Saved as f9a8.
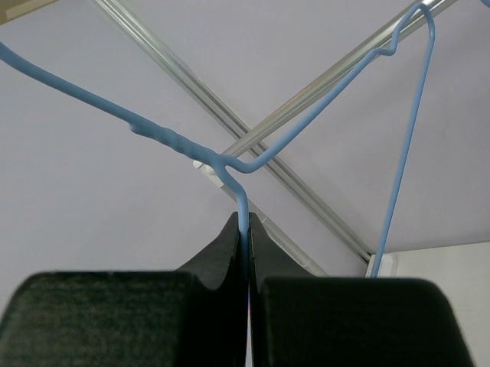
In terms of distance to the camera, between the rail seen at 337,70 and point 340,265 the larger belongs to point 340,265.
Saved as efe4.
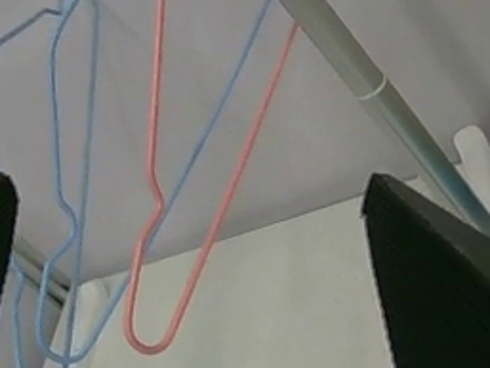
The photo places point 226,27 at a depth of 67.9 centimetres.
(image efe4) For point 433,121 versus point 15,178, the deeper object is point 15,178.
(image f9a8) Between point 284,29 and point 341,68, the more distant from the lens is point 284,29.
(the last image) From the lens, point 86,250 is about 96.0 centimetres away.
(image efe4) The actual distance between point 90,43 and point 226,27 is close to 13.6 centimetres.
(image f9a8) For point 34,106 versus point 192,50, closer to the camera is point 34,106.
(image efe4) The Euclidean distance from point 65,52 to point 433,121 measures 36.7 centimetres.
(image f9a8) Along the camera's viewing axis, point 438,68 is 44.0 centimetres out.
